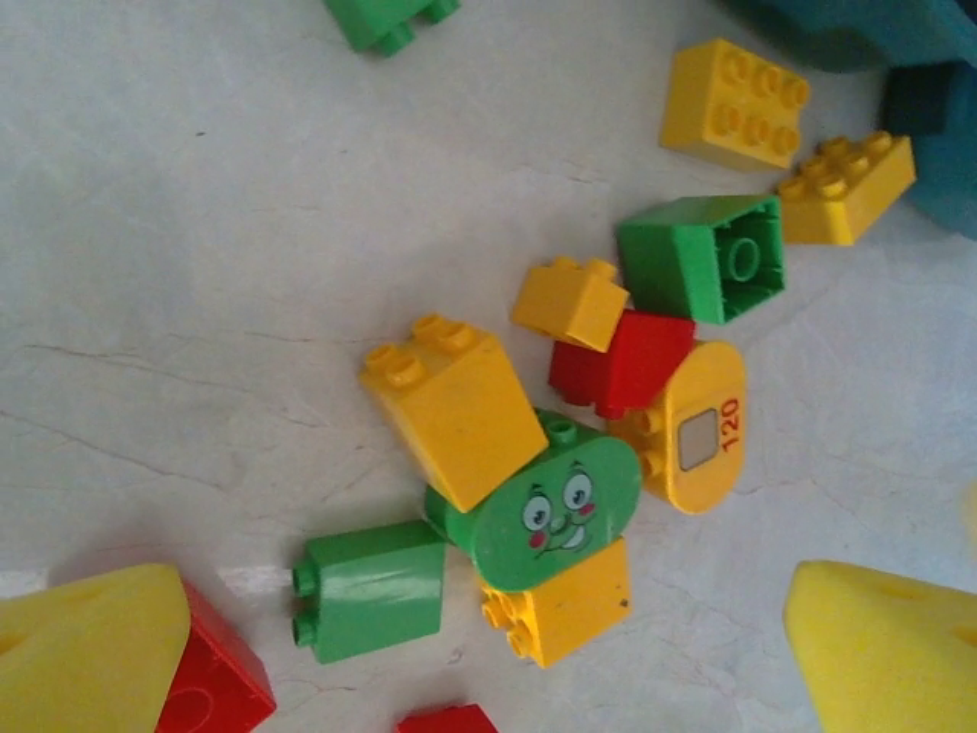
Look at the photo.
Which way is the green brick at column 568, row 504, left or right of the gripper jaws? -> Right.
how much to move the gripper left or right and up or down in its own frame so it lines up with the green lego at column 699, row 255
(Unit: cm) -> 6.4 cm right, 2.5 cm up.
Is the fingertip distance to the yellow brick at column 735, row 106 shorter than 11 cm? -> Nope.
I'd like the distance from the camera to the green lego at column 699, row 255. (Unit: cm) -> 17.6 cm.
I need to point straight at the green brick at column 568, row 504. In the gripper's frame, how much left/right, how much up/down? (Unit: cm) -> 2.6 cm right, 4.3 cm down.
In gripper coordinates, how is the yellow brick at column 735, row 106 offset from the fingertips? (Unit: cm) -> 8.2 cm right, 6.4 cm up, 14.2 cm forward.
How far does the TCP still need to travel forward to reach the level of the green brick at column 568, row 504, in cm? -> 7.5 cm.
